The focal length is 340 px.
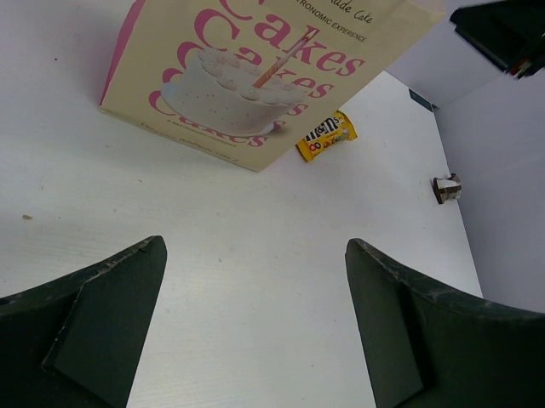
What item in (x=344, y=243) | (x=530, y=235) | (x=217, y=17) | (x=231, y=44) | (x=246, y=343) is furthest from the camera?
(x=530, y=235)

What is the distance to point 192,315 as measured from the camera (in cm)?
34.0

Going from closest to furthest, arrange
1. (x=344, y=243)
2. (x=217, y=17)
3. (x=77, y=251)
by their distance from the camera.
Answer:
(x=217, y=17)
(x=77, y=251)
(x=344, y=243)

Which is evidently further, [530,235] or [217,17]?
[530,235]

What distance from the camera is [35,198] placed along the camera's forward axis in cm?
28.9

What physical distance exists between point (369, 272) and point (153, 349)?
262 millimetres

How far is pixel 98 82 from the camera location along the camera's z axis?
357 mm

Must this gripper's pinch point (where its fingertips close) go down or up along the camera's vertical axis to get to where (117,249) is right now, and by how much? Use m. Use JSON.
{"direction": "down", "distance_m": 0.024}

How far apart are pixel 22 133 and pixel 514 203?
929 millimetres

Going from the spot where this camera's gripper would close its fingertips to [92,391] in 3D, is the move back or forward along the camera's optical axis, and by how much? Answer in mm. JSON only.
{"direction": "back", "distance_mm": 60}

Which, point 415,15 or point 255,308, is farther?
point 255,308

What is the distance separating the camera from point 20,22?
1.078 feet

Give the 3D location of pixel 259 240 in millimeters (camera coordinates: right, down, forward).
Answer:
(-9, 41, 421)

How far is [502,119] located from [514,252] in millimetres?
330

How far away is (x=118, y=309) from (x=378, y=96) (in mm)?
757

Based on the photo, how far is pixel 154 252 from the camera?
13.5cm

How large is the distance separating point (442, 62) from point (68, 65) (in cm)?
80.5

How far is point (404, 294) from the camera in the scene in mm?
87

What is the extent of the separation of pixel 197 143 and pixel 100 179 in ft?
0.380

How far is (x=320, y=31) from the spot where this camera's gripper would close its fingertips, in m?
0.186

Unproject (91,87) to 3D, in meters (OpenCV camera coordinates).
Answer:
(-0.185, -0.126, 0.351)

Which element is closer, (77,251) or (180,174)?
(77,251)

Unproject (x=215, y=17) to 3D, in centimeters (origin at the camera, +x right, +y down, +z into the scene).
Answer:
(-3.7, -13.7, 23.9)

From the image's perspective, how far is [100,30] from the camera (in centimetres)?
37.8

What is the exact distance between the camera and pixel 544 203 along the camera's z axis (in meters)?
0.725

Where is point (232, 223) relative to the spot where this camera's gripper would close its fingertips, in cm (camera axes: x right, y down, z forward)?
(-3.6, 0.3, 25.5)

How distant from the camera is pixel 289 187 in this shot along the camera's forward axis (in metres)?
0.481
